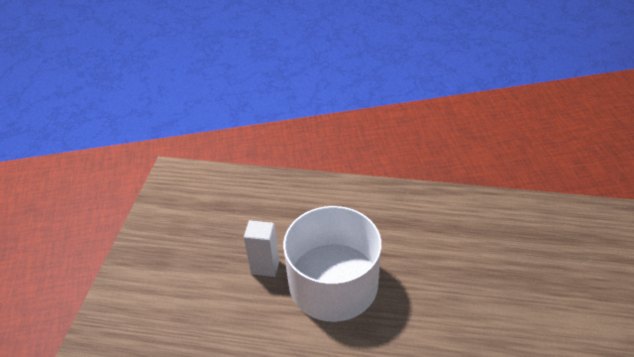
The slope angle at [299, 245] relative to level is 90 degrees.
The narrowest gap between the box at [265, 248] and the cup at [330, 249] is 0.012 metres.
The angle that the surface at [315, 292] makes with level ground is 90 degrees.
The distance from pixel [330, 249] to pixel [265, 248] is 0.065 metres.
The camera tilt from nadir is 45 degrees.
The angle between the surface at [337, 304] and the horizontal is 90 degrees.
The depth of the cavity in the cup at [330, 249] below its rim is 0.048 metres.
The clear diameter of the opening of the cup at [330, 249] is 0.072 metres.
